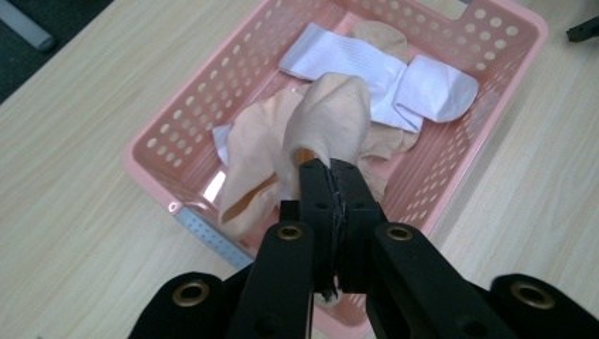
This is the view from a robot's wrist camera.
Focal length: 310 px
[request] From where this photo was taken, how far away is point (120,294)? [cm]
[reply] Approximately 27.5 centimeters.
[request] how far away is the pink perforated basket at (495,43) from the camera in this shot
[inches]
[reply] It's 11.0 inches away.
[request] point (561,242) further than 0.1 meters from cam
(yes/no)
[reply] Yes.
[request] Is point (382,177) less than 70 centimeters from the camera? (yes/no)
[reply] Yes.
